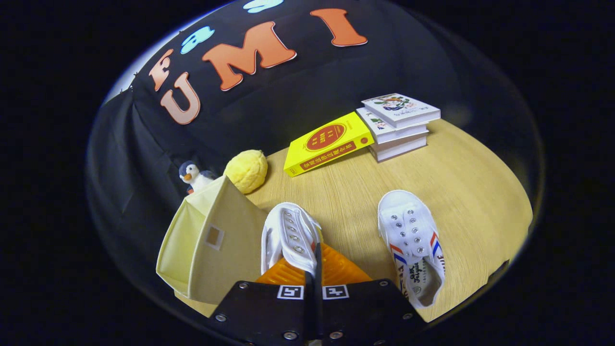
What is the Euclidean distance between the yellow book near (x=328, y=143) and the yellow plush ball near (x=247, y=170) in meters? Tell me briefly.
Somewhere around 0.252m.

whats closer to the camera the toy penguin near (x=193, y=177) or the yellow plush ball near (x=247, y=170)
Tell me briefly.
The yellow plush ball is in front.

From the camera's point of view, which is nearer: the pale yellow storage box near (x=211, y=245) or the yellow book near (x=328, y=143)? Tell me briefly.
The pale yellow storage box.

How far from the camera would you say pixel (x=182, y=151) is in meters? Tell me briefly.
Depth: 0.758m.

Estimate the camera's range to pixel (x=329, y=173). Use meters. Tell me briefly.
Somewhere near 0.411m.

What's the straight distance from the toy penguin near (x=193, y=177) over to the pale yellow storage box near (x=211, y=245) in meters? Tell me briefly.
approx 0.516m

